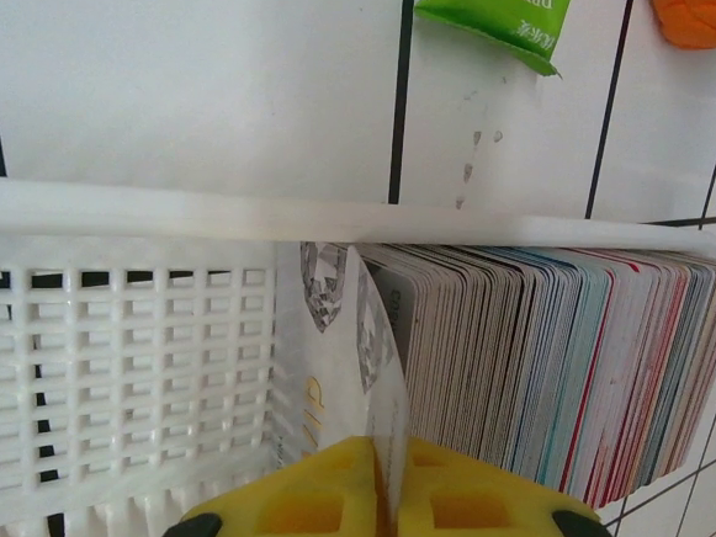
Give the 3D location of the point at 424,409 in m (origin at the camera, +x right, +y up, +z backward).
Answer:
(0.014, -0.030, -0.101)

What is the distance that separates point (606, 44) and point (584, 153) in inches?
1.57

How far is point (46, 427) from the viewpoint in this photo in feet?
0.391

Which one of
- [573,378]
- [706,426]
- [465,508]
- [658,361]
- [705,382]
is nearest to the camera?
[465,508]

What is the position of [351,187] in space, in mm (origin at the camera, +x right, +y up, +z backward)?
(-2, 24, -144)

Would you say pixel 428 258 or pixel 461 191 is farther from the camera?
pixel 461 191

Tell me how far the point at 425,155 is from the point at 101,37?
91mm

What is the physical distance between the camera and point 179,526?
0.061 m

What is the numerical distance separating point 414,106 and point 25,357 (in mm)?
122

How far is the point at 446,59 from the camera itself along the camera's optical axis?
14.8cm

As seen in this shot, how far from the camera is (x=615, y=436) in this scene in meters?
0.149

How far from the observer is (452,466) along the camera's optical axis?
2.94 inches

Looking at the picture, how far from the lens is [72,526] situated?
12.8 cm

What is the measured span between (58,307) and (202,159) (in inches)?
1.88

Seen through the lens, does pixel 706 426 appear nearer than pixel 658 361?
No

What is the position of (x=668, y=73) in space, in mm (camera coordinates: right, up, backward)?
(133, 83, -205)

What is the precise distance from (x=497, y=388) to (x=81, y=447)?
0.105m

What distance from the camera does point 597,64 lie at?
0.181 meters

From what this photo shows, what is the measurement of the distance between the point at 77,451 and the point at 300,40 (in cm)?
11.9

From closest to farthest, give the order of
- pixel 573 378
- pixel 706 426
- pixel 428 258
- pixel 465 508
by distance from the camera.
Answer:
pixel 465 508, pixel 428 258, pixel 573 378, pixel 706 426

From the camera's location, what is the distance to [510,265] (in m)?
0.109

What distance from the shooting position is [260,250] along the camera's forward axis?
133 millimetres

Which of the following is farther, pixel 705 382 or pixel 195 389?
pixel 705 382
